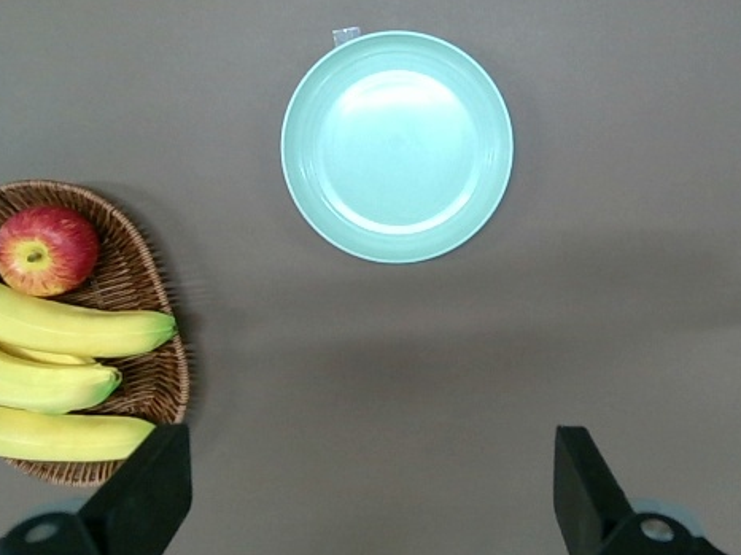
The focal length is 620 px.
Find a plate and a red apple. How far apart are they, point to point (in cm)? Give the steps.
Plate: pixel (396, 131), depth ≈ 54.1 cm
Red apple: pixel (46, 245), depth ≈ 50.0 cm
Gap in the image plane ≈ 30.1 cm
Depth gap = 54.1 - 50.0 = 4.1 cm
Straight-line distance = sqrt(gap in the image plane^2 + depth gap^2) = sqrt(30.1^2 + 4.1^2) = 30.4 cm
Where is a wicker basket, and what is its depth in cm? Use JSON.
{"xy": [124, 282], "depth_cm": 55.4}
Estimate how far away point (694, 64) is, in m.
0.536
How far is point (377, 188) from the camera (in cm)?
54.5
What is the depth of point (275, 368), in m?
0.571
